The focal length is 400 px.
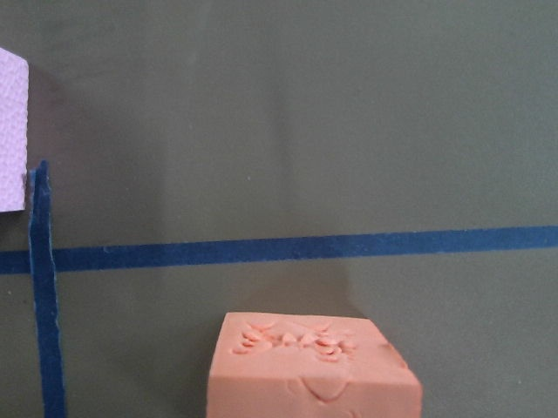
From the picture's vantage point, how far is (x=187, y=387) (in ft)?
0.570

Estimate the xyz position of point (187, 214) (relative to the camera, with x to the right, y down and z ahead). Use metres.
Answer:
(-0.039, 0.002, 0.170)

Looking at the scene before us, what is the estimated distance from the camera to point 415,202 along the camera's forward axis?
6.84 inches

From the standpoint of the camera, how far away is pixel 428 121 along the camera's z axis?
172 millimetres

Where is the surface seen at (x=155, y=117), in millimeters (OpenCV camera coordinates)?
(-51, -38, 167)

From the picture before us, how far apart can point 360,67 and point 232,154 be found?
0.212 ft

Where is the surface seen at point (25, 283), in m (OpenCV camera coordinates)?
(-0.105, 0.030, 0.168)

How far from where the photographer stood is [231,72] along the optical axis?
0.548 feet

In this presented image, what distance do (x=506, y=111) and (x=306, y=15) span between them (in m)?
0.094

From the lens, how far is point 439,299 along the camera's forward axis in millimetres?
177

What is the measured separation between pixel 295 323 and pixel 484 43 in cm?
14.2

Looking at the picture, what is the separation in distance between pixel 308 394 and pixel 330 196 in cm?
8.3

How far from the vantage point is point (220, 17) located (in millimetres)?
165

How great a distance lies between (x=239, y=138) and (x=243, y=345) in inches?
3.25

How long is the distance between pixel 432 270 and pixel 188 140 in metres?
0.118

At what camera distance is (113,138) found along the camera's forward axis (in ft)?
0.546

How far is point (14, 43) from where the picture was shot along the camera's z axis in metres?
0.162

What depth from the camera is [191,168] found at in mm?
169
